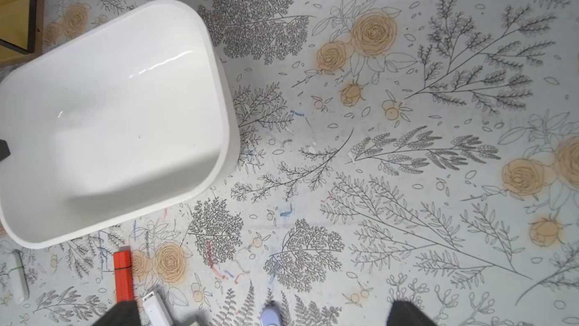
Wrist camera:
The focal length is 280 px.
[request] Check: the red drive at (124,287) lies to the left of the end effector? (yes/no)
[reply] Yes.
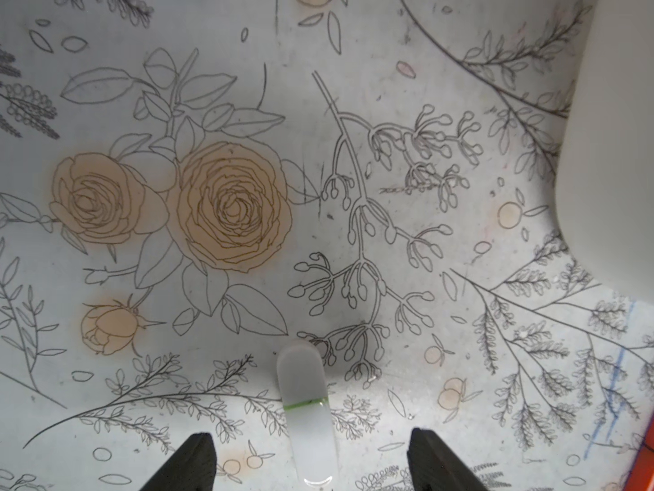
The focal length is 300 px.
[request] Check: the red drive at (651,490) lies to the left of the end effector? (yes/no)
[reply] No.
